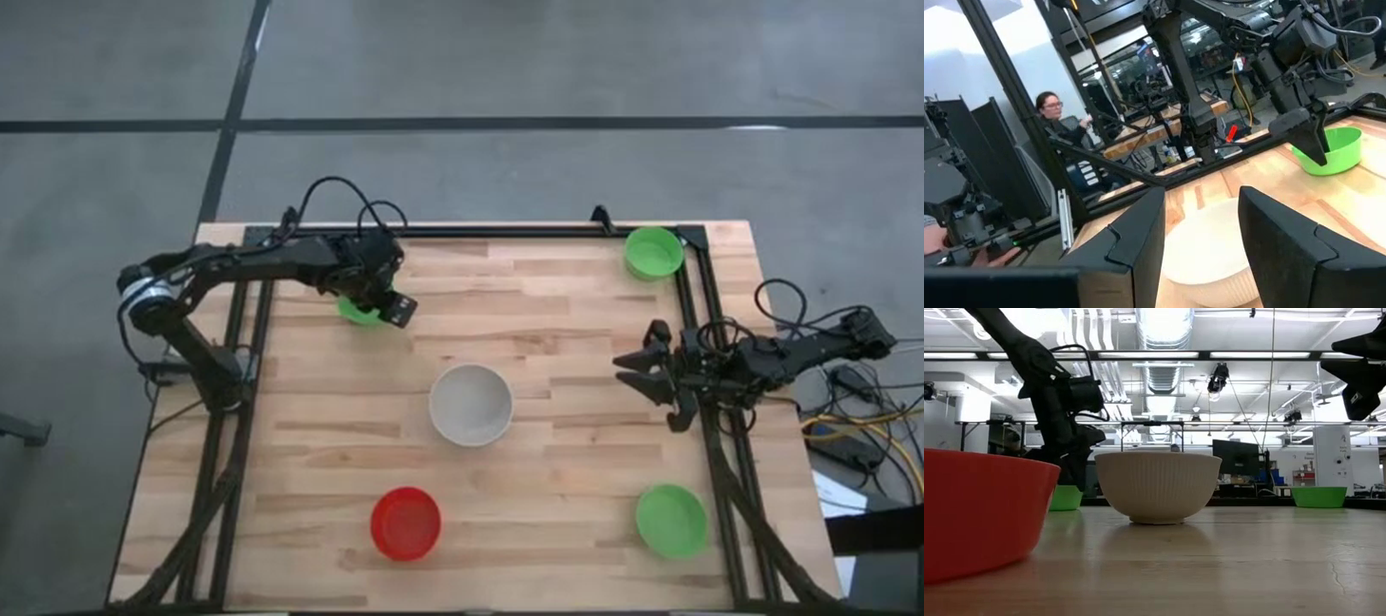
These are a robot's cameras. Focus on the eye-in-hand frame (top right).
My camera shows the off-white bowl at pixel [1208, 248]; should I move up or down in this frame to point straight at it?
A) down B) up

A)

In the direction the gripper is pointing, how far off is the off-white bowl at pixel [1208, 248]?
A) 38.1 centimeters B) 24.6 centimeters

B)

